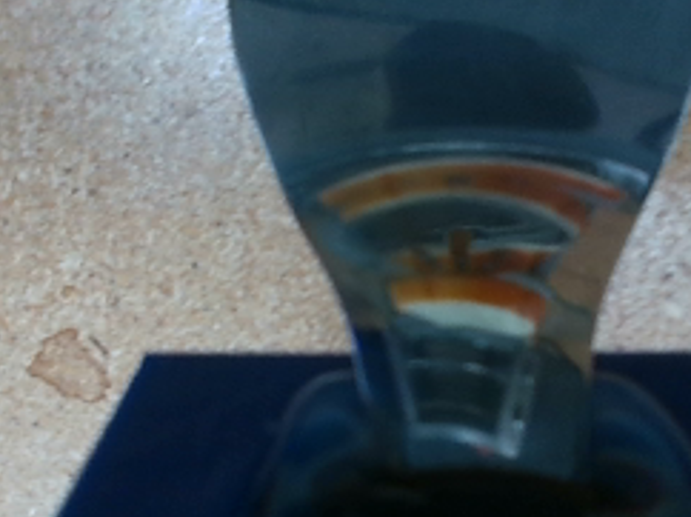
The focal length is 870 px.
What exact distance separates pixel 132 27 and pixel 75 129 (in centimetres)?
2.4

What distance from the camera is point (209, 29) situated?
0.552ft

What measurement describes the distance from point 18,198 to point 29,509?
0.243 feet

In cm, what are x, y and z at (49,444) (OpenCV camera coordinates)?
(-6.7, 4.2, 20.0)

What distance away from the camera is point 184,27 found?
0.554ft

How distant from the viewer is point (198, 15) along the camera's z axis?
16.8 centimetres

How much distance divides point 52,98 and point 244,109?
0.039 m

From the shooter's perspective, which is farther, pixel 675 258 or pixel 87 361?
pixel 87 361

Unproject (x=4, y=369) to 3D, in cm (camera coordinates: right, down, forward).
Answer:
(-7.5, 2.5, 19.7)

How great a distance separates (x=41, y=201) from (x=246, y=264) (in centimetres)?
4.5

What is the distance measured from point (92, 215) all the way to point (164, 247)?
0.016 m

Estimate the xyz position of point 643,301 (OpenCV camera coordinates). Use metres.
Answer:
(0.057, 0.008, 0.165)

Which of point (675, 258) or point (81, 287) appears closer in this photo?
point (675, 258)

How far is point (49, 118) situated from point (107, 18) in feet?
0.078

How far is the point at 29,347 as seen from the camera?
0.194 m

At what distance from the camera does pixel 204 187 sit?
0.580 ft

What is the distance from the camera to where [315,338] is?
18.0 centimetres

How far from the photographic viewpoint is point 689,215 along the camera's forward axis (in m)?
0.160

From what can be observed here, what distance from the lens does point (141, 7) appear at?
170 millimetres

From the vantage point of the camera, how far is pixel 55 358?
0.194 meters
